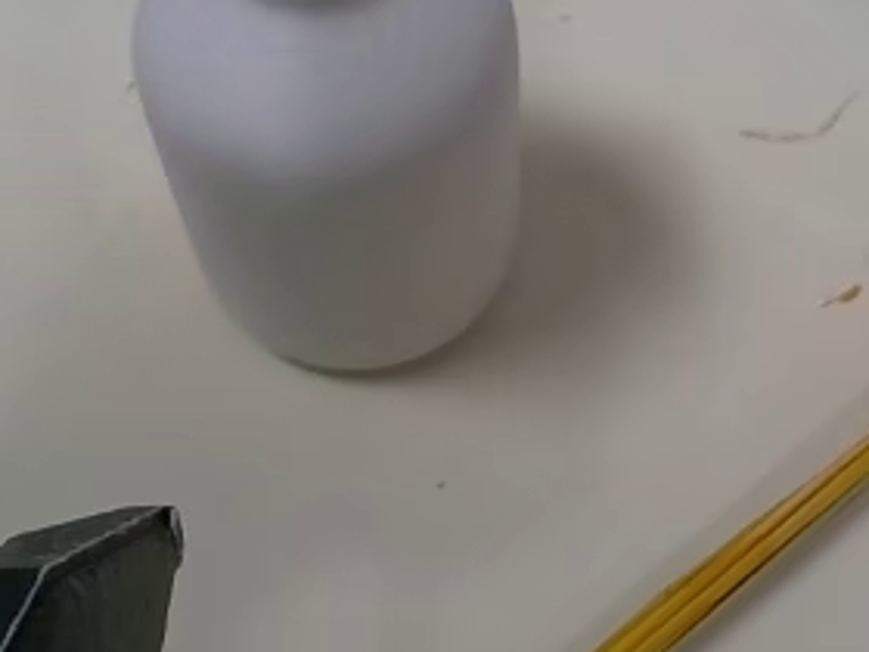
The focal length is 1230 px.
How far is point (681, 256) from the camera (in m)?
0.273
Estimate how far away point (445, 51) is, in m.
0.203
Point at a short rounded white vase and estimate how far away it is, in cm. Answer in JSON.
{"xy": [324, 29], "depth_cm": 19.3}
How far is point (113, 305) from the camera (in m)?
0.264
